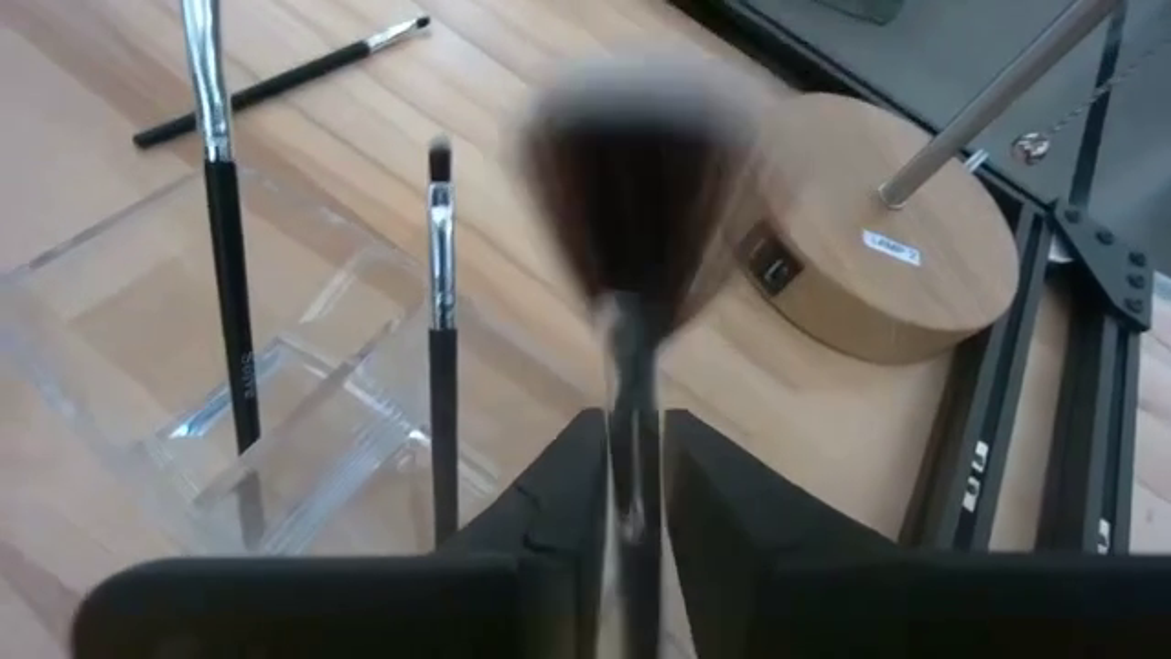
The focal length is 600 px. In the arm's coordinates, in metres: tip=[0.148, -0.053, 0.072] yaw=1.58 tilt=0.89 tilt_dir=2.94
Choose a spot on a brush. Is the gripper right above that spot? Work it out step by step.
Brush: at (352, 54)
Going straight down, the gripper lands at: (535, 529)
Offset right in the picture ~ -0.093 m
Offset up in the picture ~ 0.202 m
Picture right, in the arm's axes = (cos(yaw), sin(yaw)) = (cos(1.58), sin(1.58)) = (-0.009, 1.000)
Picture up, in the arm's axes = (-sin(yaw), cos(yaw)) = (-1.000, -0.009)
Move = offset right * picture right + offset up * picture up = -0.093 * (-0.009, 1.000) + 0.202 * (-1.000, -0.009) = (-0.201, -0.095) m
New position = tip + move = (0.148, -0.053) + (-0.201, -0.095) = (-0.053, -0.148) m
Length of the move = sqrt((-0.201)**2 + (-0.095)**2) = 0.222 m
Lined up (within 0.02 m)? 0.222 >= 0.02, so no
